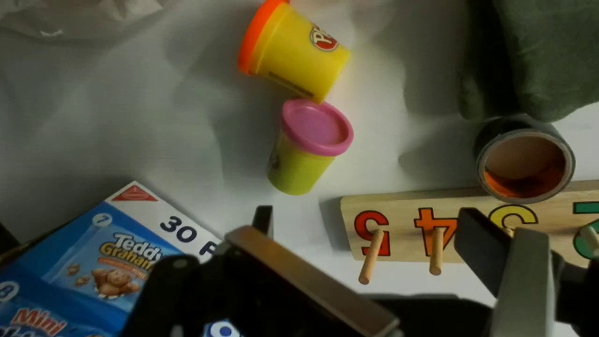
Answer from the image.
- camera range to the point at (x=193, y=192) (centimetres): 33
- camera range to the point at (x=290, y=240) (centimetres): 31
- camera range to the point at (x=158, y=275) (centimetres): 10
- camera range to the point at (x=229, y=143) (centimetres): 29
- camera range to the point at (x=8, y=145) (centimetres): 40
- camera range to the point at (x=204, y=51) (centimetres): 26
